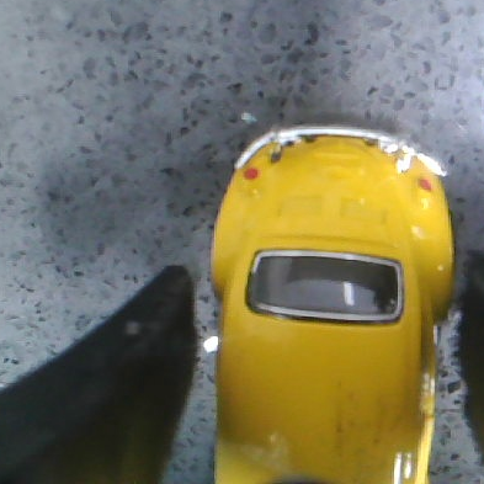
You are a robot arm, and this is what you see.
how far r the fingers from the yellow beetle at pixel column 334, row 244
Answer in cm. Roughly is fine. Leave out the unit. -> 3
